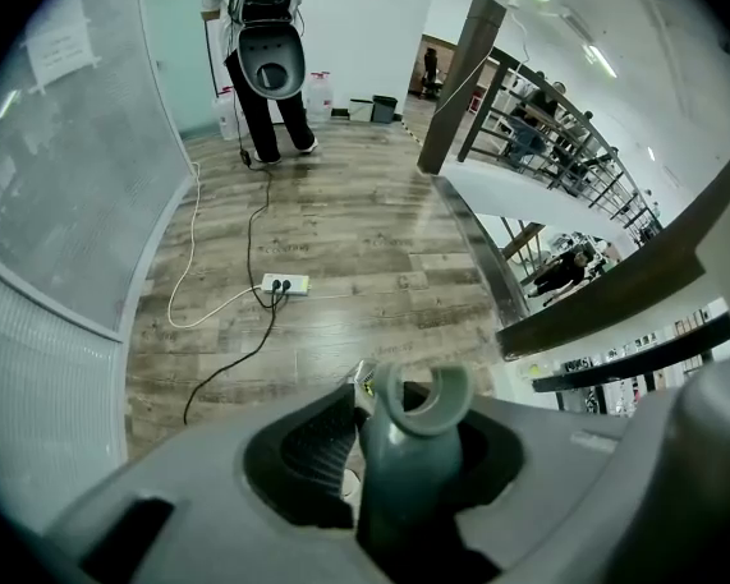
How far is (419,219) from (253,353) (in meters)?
1.153

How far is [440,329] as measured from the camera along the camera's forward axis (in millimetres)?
836

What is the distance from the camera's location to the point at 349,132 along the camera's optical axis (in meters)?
1.689

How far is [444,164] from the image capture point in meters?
1.364

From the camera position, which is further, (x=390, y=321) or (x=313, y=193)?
(x=313, y=193)

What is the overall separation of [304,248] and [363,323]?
0.490 metres

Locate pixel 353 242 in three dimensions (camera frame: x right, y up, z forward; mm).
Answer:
(-62, 265, 1005)

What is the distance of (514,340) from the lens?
2.369 feet

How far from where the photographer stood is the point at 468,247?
108.8 centimetres

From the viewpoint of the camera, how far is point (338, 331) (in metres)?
0.788

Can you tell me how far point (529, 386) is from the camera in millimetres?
640

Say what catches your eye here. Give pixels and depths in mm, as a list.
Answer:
- white power strip [285,284]: 810 mm

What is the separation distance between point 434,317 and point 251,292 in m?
0.853

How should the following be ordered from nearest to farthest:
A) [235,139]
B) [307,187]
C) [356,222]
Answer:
[356,222], [307,187], [235,139]

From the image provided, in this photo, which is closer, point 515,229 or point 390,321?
point 390,321

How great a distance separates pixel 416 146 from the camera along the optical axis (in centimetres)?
169.0

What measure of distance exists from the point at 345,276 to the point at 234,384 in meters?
0.664

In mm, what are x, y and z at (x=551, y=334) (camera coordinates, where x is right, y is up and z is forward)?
(697, -160, 537)
